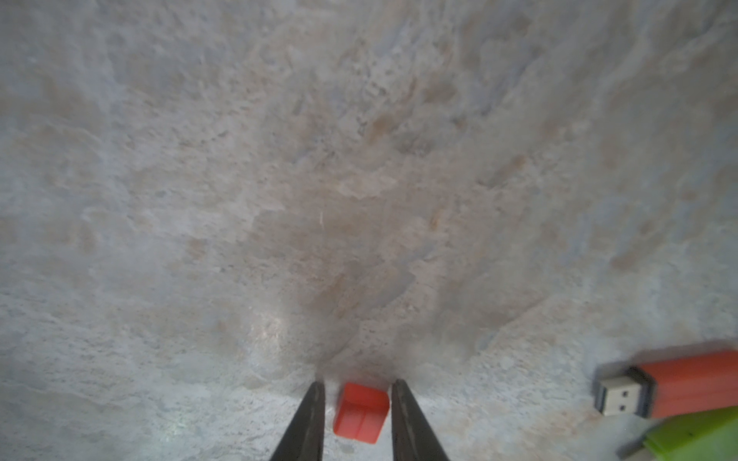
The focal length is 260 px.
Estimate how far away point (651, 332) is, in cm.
9.3
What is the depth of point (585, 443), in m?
0.107
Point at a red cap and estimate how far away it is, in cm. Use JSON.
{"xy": [361, 412], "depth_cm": 9.0}
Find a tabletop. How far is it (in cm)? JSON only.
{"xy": [359, 160], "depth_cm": 7.4}
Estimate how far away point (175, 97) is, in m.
0.069
